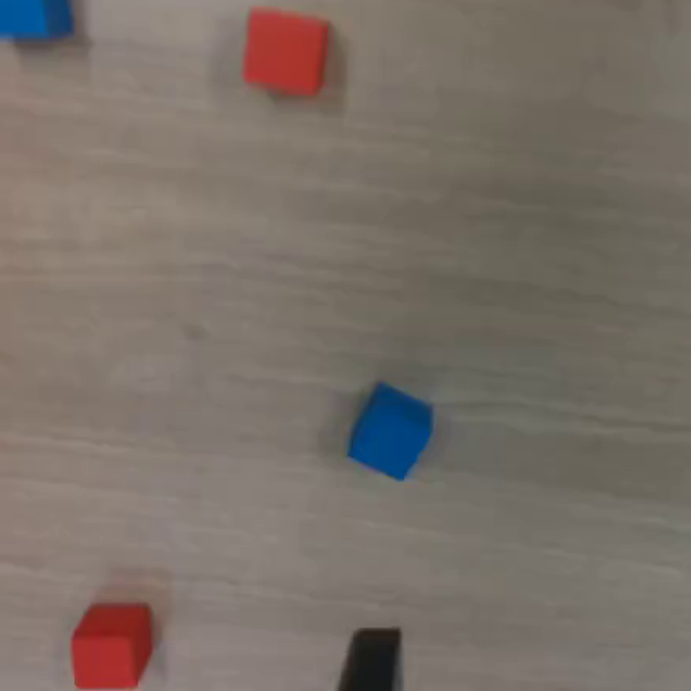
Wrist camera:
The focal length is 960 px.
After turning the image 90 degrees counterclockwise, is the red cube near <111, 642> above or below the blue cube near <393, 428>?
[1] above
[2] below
[2]

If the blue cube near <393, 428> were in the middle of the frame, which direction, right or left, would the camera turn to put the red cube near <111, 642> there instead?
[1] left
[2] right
[1]

